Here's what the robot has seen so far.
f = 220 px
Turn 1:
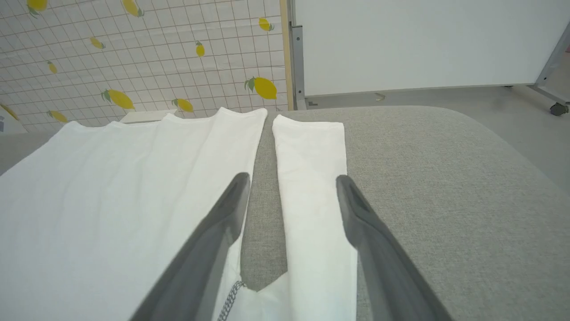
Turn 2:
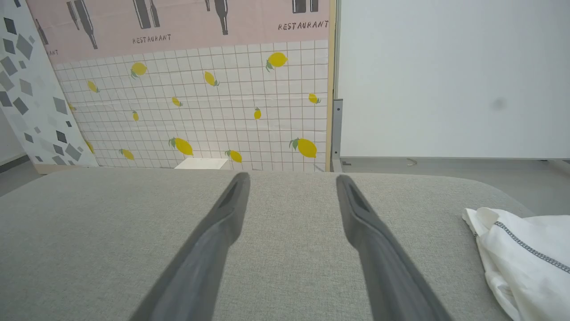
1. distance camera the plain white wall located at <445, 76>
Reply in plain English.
The camera is separated from the plain white wall located at <445, 76> by 89.7 cm.
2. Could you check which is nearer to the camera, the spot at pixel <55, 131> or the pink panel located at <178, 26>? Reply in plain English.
Comparing the spot at pixel <55, 131> and the pink panel located at <178, 26>, the smaller distance from the camera belongs to the pink panel located at <178, 26>.
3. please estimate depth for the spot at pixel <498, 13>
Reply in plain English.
In this image, the depth of the spot at pixel <498, 13> is roughly 77.1 cm.
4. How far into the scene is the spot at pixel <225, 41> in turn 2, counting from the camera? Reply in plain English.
The distance between the lens and the spot at pixel <225, 41> in turn 2 is 81.7 cm.
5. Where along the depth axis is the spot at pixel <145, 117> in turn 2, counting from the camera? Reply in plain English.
The estimated depth of the spot at pixel <145, 117> in turn 2 from the camera is 102.1 cm.
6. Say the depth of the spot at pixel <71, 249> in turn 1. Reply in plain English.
The spot at pixel <71, 249> in turn 1 sits 19.0 cm from the camera.
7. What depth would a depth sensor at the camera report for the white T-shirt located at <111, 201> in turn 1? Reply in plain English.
Relative to the camera, the white T-shirt located at <111, 201> in turn 1 sits at a depth of 23.0 cm.
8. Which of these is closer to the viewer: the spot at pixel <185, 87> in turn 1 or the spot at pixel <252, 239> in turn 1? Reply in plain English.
In the depth comparison of the spot at pixel <185, 87> in turn 1 and the spot at pixel <252, 239> in turn 1, the closer one is the spot at pixel <252, 239> in turn 1.
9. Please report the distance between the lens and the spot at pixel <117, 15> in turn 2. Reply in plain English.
The z-distance from the camera to the spot at pixel <117, 15> in turn 2 is 82.7 cm.
